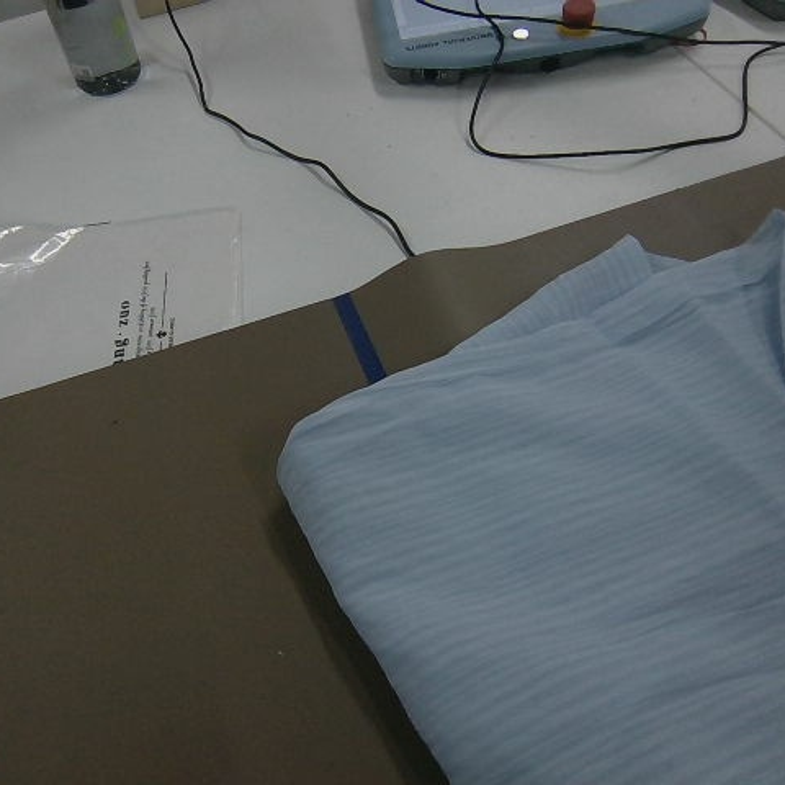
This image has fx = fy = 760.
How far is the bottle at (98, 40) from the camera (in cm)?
73.7
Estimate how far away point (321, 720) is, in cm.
29.4
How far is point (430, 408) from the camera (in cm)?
34.2
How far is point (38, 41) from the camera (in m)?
0.860
